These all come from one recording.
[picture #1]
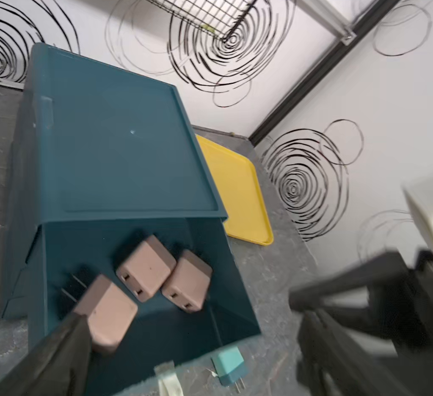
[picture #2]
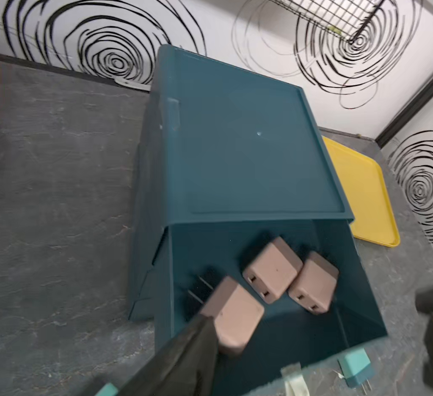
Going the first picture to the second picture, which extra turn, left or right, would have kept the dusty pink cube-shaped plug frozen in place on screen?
right
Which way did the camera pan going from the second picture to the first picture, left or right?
right
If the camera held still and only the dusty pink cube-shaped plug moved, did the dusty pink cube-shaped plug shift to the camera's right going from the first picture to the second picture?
yes
